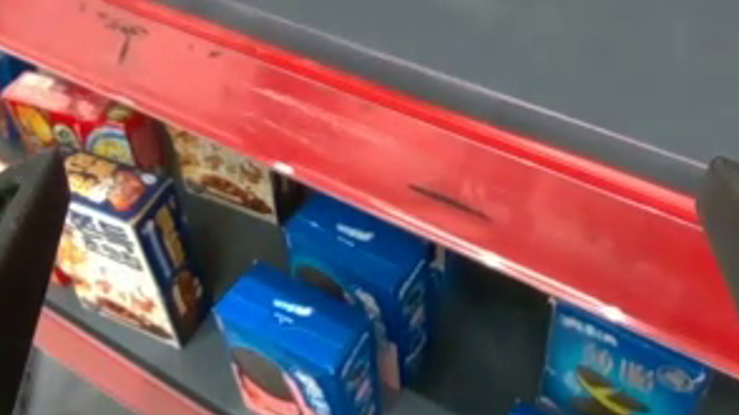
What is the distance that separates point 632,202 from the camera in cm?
21.9

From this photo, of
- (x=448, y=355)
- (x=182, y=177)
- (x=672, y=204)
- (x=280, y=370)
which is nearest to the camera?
(x=672, y=204)

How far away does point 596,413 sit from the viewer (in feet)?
1.777

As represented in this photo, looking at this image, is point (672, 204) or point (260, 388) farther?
point (260, 388)

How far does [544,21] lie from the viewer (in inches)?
10.28

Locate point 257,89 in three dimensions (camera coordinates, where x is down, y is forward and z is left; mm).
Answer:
(-40, 274, 38)

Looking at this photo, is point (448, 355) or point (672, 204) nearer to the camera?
point (672, 204)

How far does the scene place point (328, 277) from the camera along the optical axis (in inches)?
21.51

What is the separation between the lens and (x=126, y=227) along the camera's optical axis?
0.561 m

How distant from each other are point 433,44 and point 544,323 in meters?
0.411

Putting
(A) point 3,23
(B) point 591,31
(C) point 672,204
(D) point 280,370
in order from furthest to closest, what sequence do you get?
(D) point 280,370 > (A) point 3,23 > (B) point 591,31 > (C) point 672,204

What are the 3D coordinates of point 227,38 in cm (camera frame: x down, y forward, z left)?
(-5.6, 27.3, 4.8)

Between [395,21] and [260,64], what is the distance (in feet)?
0.153

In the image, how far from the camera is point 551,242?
23.7cm

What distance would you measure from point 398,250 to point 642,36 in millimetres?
298

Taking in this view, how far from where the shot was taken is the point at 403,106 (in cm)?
24.7

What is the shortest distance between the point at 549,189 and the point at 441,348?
0.410 m

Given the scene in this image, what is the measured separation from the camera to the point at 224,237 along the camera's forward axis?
2.326 ft

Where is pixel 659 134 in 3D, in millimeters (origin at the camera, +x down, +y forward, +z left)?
(-20, 225, -78)

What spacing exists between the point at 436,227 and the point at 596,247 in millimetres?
50

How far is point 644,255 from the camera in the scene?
22.3cm

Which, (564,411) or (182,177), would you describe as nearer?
(564,411)

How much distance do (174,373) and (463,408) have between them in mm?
225
